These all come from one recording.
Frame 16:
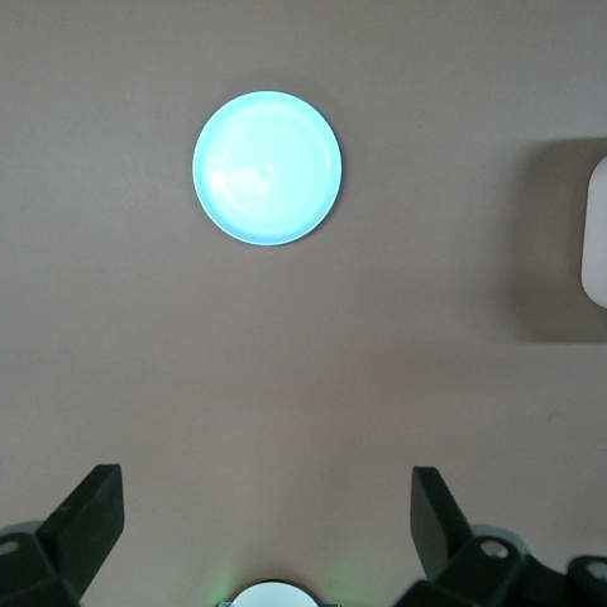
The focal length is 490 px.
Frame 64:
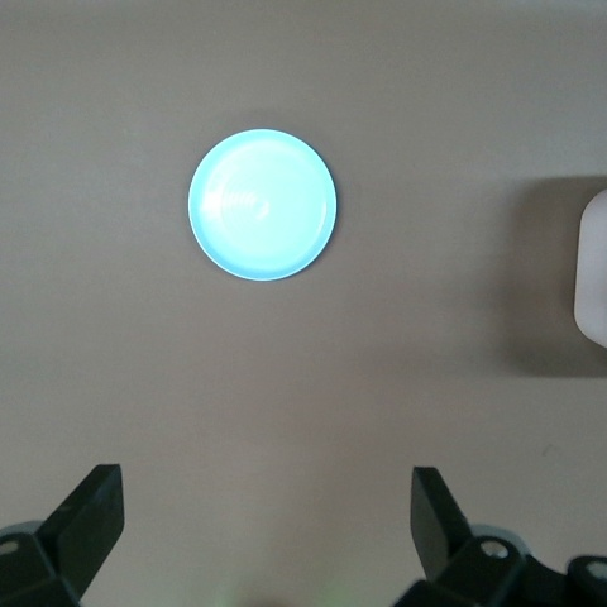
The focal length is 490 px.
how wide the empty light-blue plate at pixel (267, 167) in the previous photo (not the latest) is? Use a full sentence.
The empty light-blue plate at pixel (267, 167) in the previous photo (not the latest) measures 7.3 in across.
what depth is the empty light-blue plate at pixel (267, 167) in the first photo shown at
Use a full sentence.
The distance from the camera to the empty light-blue plate at pixel (267, 167) in the first photo shown comes out to 24.2 in.
